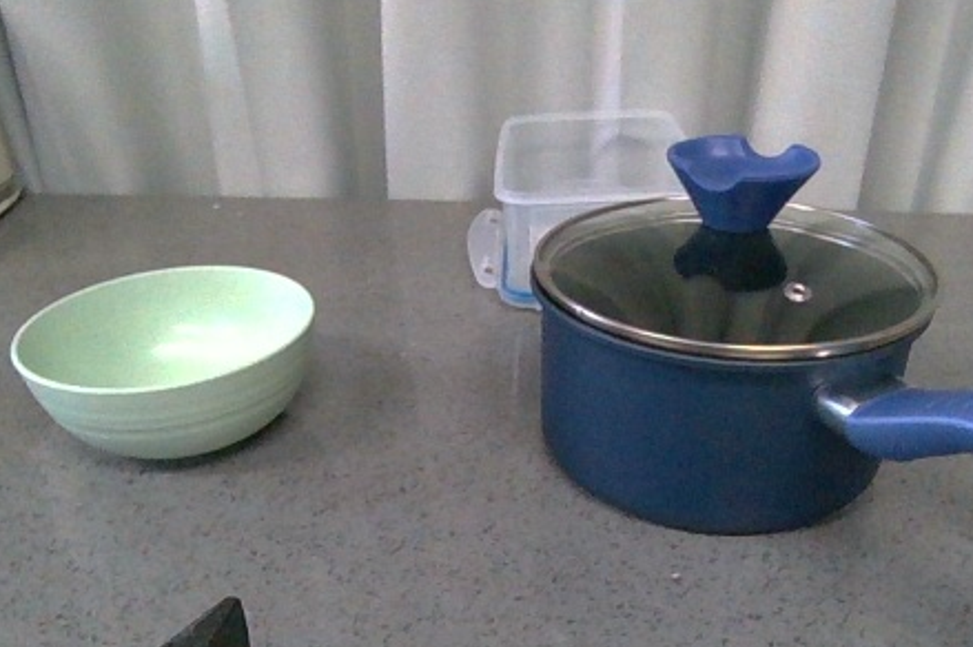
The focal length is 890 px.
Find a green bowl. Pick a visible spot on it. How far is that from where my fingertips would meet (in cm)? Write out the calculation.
Where the fingertips would meet: pixel (593, 623), depth ~ 10.0 cm
Green bowl: pixel (160, 364), depth ~ 47.4 cm
Ahead = object depth - fingertip depth = 47.4 - 10.0 = 37.4 cm
Right of the fingertips ~ -20.3 cm
Down from the fingertips ~ -5.5 cm
Total distance = sqrt(ahead**2 + right**2 + down**2) = sqrt(37.4**2 + (-20.3)**2 + (-5.5)**2) = 42.9 cm
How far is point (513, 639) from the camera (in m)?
0.32
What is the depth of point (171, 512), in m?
0.38
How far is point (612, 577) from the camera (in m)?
0.35
